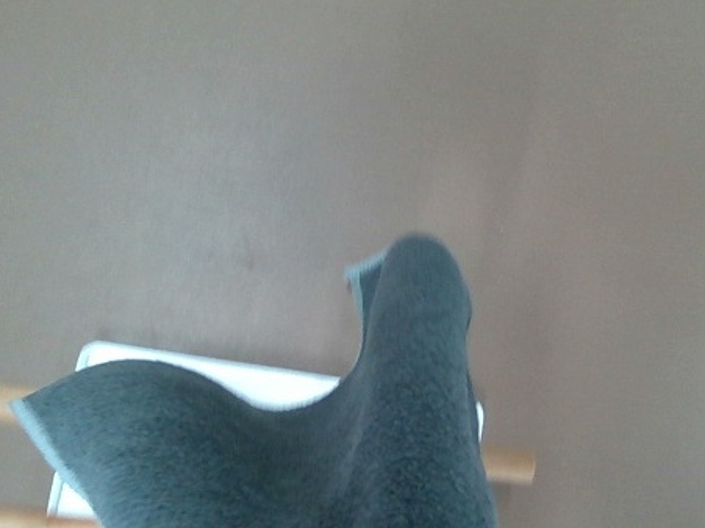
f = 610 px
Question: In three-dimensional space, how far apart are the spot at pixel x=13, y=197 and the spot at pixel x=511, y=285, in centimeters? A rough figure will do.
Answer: Around 30cm.

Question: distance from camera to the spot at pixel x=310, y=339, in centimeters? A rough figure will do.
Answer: Around 37cm.

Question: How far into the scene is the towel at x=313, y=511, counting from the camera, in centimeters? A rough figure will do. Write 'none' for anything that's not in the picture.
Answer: Around 13cm.

